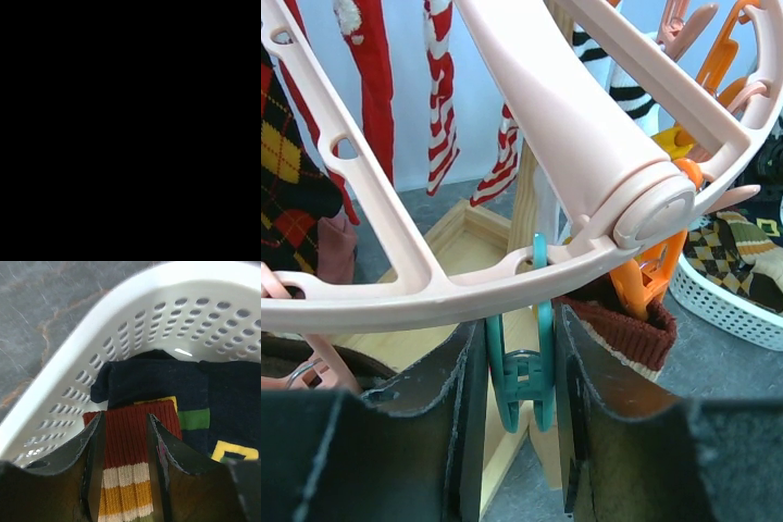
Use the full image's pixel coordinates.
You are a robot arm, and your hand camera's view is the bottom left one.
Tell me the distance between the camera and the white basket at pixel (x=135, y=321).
13.0 cm
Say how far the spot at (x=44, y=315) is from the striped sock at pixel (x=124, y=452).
13.1 cm
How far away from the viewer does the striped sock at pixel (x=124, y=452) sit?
15.7 cm
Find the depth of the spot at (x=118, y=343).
14.0 cm
